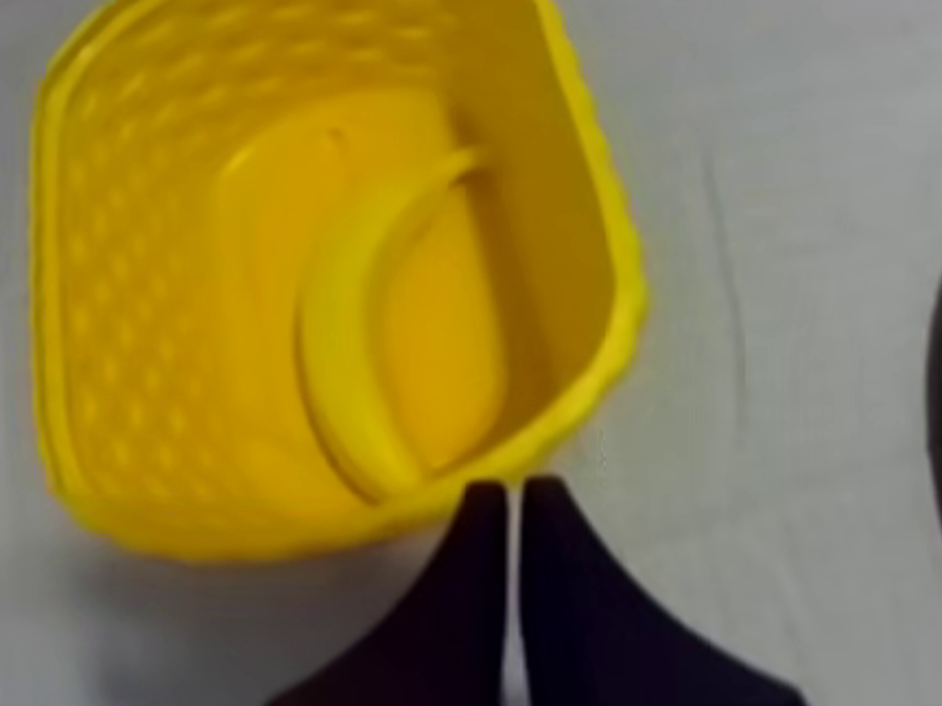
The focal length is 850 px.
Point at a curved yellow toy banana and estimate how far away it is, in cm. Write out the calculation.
Pixel: (381, 230)
Opposite edges: (349, 477), (397, 179)
Size in pixels = √((397 − 349)² + (477 − 179)²) = 302 px
True size ≈ 12.8 cm
Depth = focal length × true size ÷ size in pixels = 850 × 12.8 ÷ 302 = 36.0 cm
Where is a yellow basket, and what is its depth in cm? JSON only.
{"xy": [339, 272], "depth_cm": 35.2}
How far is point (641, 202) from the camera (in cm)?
36.1
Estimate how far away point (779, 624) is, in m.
0.301
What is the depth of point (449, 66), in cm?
34.5
